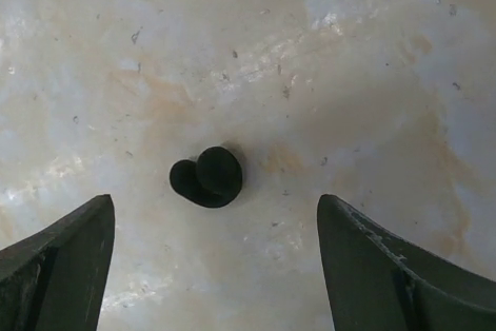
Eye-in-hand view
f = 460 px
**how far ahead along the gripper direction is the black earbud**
1.3 centimeters

